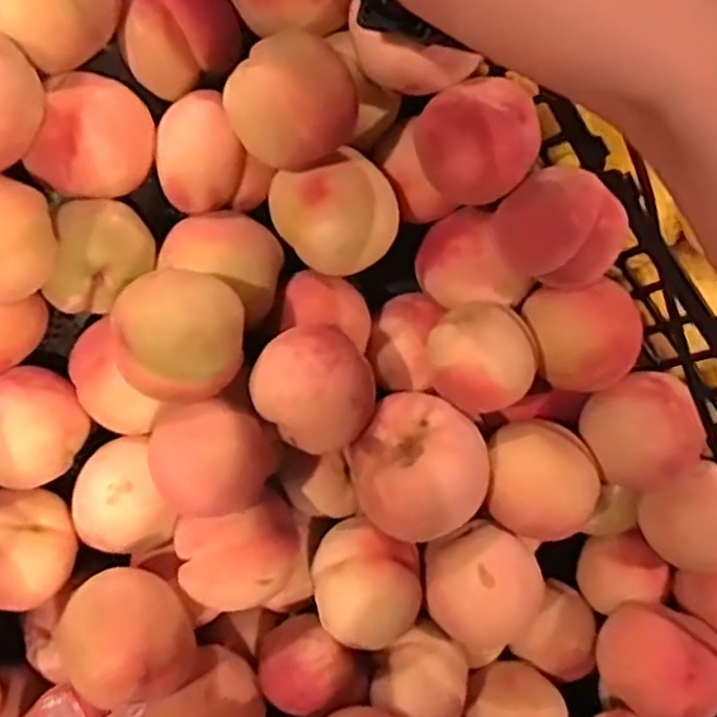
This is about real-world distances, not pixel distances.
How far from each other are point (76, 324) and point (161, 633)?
0.630ft

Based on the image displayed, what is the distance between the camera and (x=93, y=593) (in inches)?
15.95

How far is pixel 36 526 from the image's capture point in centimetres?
42.8

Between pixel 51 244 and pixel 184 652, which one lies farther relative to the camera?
pixel 184 652

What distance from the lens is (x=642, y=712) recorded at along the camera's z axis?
480mm

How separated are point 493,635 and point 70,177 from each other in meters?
0.349

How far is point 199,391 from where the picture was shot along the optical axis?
15.03 inches

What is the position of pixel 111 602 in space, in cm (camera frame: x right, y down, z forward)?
(-13.0, 12.8, 40.2)

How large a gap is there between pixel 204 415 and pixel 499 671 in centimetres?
28.0

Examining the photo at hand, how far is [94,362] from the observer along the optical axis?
421 mm

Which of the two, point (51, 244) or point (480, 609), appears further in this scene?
point (480, 609)

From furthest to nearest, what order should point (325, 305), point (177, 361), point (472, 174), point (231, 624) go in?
1. point (231, 624)
2. point (325, 305)
3. point (472, 174)
4. point (177, 361)

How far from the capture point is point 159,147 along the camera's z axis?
1.408 feet

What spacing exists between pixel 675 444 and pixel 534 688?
0.192m

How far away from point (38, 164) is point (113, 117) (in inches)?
1.96

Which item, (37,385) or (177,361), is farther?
(37,385)

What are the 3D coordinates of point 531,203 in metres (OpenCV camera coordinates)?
(0.093, -0.083, 0.408)

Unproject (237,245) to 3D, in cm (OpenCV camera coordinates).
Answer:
(-6.9, -6.4, 43.0)

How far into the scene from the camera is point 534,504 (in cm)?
43.9

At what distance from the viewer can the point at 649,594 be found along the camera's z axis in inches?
20.45

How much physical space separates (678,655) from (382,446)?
226 millimetres

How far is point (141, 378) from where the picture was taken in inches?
14.90

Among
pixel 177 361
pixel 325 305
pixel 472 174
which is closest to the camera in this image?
pixel 177 361
